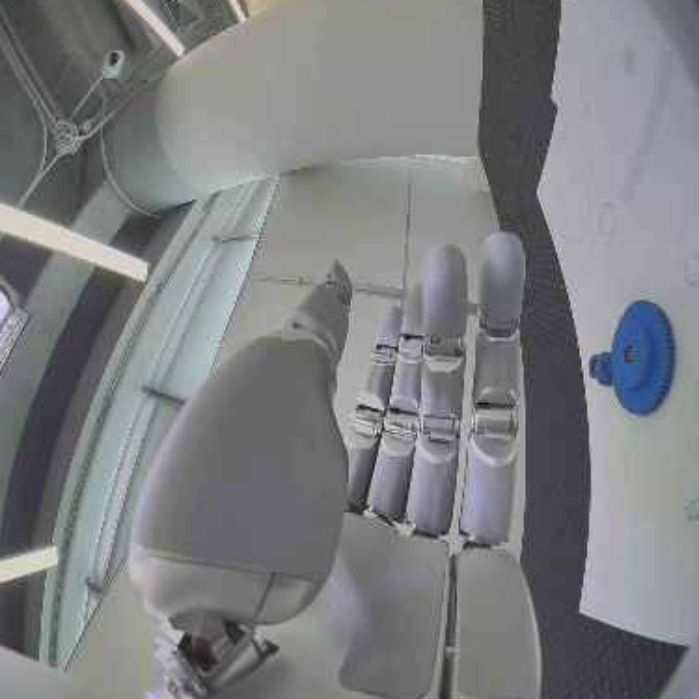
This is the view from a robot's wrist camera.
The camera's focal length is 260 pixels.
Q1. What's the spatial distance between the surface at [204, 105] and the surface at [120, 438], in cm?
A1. My estimate is 158.2 centimetres.

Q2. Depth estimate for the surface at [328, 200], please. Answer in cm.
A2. The depth is 154.0 centimetres.

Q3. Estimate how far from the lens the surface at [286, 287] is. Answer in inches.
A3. About 52.9 inches from the camera.

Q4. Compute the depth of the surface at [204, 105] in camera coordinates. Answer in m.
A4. Around 0.867 metres.

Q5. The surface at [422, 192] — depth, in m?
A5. Roughly 1.374 metres from the viewpoint.

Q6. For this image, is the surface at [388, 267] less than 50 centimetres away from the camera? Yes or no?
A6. No.

